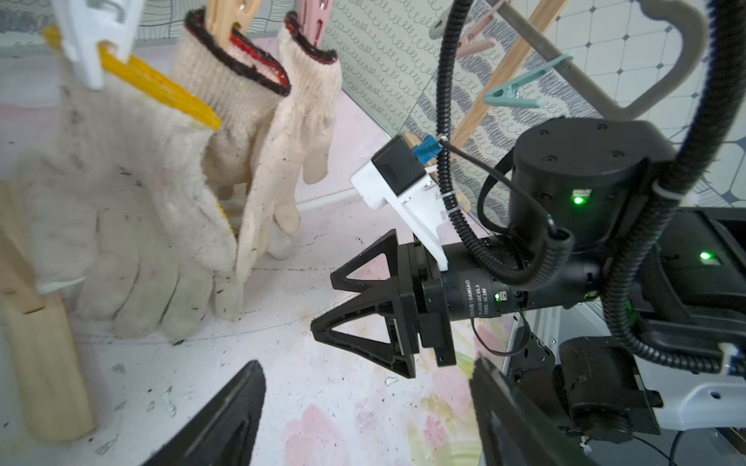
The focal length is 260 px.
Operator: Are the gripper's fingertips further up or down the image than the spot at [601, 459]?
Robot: Up.
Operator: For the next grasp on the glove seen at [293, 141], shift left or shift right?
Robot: Left.
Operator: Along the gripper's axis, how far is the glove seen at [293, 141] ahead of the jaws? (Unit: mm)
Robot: 187 mm.
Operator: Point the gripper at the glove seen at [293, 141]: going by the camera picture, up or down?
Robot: Up.
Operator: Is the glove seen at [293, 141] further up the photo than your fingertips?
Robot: Yes.
